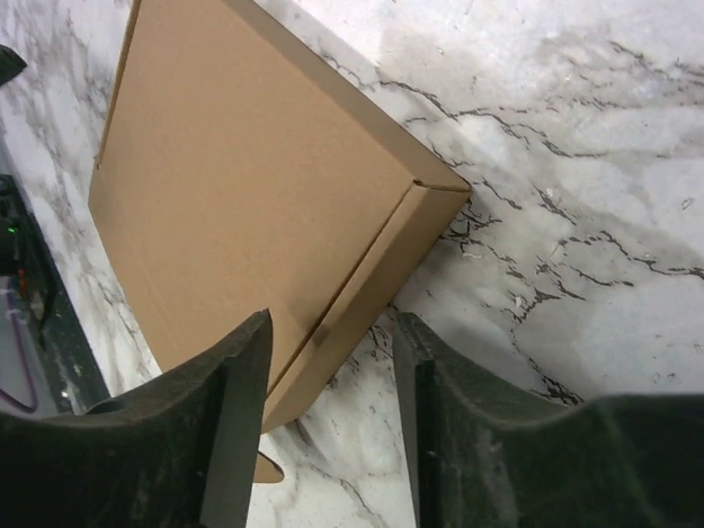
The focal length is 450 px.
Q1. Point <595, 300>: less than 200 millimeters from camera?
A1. yes

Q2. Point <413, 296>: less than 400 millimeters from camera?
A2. yes

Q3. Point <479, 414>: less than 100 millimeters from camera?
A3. yes

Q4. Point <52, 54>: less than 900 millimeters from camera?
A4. yes

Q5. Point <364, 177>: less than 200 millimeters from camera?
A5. yes

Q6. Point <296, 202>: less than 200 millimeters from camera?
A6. yes

